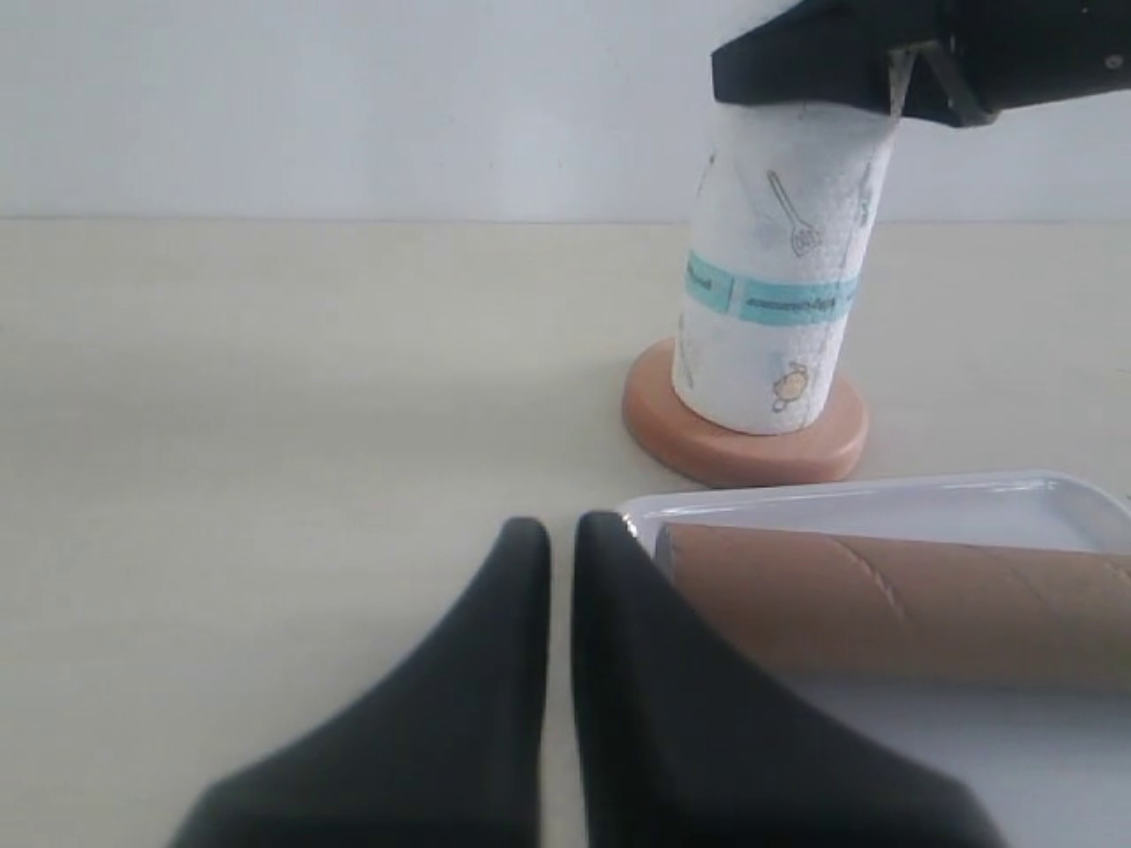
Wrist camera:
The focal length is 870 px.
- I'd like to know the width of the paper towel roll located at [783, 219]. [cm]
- approximately 7.5cm
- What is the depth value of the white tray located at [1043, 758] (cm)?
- approximately 31.6cm
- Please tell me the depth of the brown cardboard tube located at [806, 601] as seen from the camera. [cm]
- approximately 30.4cm
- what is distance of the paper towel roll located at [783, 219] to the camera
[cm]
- approximately 35.9cm
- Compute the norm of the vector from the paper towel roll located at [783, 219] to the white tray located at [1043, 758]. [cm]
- approximately 22.3cm
